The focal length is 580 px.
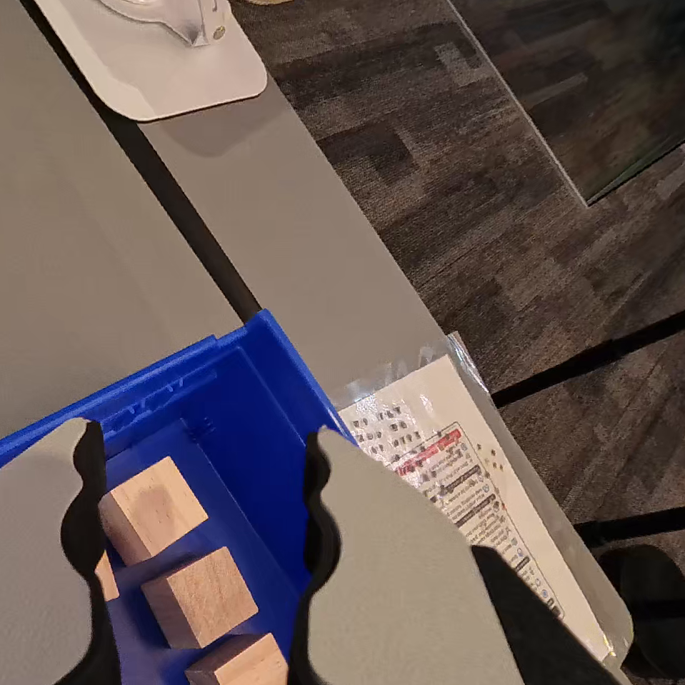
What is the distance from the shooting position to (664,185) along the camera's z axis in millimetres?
3338

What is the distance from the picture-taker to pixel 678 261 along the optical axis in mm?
3070

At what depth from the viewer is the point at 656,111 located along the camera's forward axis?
12.117ft

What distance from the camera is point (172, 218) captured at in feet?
1.33

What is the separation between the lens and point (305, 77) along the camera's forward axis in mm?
1943

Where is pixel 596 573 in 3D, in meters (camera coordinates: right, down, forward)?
(0.212, 0.208, 0.528)

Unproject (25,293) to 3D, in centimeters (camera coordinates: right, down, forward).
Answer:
(-18.3, -2.8, 31.3)

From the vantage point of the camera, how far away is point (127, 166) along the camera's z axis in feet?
1.32

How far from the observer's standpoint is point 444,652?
0.234ft

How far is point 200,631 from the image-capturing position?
9.63 inches

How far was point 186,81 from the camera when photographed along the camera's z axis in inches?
18.46

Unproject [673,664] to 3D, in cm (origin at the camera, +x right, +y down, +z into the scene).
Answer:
(88.3, 90.6, 166.6)
